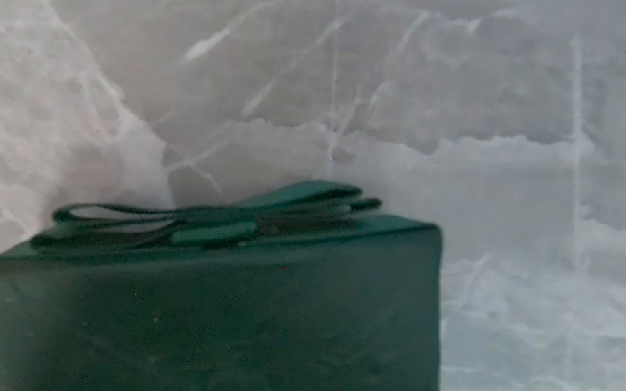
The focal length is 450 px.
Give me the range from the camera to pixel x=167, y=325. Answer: 7.6 cm.
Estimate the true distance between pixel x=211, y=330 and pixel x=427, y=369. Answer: 4.1 cm.
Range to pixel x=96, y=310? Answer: 7.3 cm.
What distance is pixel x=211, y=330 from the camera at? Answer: 7.7 cm.
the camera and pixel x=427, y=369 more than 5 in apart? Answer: No.
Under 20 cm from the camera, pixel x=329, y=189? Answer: Yes.
